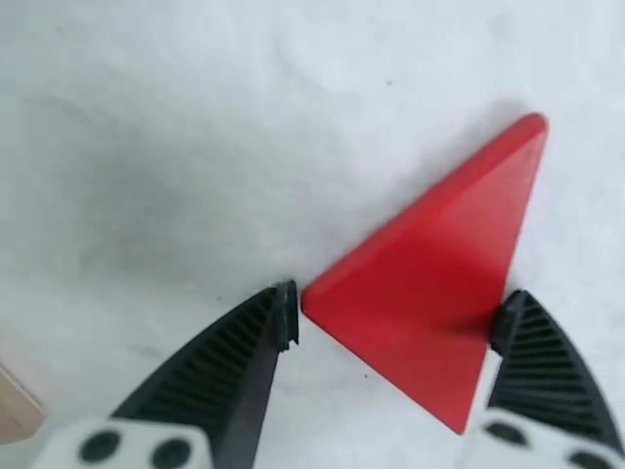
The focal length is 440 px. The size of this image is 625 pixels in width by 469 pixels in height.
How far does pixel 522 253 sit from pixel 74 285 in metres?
0.117

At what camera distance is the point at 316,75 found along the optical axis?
0.089m

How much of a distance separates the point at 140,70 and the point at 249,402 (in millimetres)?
72

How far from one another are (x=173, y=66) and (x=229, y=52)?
0.012 m

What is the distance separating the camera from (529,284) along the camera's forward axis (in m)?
0.113

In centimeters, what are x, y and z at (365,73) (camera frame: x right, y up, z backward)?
(0.8, 3.2, -8.8)

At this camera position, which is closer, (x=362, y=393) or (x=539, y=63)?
(x=539, y=63)

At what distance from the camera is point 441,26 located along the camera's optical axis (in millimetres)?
83

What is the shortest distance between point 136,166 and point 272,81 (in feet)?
0.123

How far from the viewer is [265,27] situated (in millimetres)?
85

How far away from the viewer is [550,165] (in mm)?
97

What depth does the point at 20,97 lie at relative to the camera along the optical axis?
0.093 metres

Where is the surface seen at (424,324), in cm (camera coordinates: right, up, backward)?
(2.7, -2.4, -11.8)

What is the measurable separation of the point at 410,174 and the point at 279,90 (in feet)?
0.111

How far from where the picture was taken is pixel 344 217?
105 millimetres

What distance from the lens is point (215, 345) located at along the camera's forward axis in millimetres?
99

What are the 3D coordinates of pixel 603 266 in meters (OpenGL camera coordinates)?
(0.070, -0.008, -0.110)

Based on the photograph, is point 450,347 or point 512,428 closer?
point 512,428

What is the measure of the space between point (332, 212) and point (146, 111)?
0.151 ft

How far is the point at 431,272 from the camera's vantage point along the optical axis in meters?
0.109
